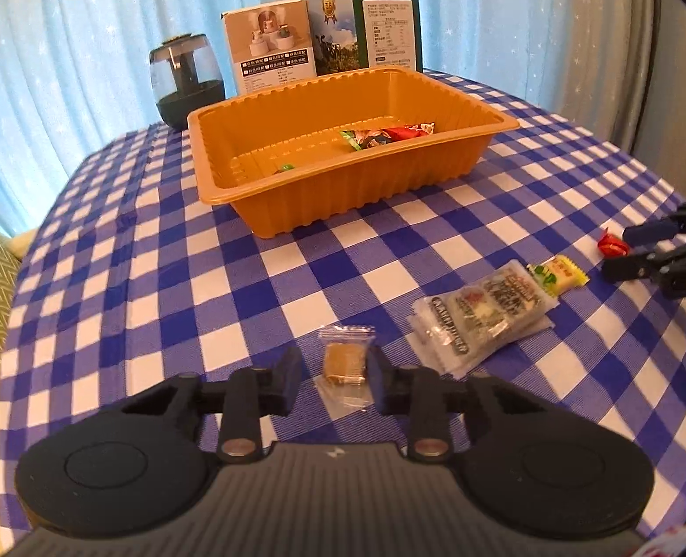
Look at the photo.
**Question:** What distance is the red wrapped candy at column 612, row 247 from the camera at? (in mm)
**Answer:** 190

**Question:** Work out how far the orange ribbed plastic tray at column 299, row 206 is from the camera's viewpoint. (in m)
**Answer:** 0.231

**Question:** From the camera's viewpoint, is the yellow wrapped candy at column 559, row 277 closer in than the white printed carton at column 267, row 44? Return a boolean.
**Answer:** True

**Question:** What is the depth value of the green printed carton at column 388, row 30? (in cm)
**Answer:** 39.7

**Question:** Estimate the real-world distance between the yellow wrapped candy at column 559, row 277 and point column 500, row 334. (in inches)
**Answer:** 3.0

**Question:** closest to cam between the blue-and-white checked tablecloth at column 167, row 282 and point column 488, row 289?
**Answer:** point column 488, row 289

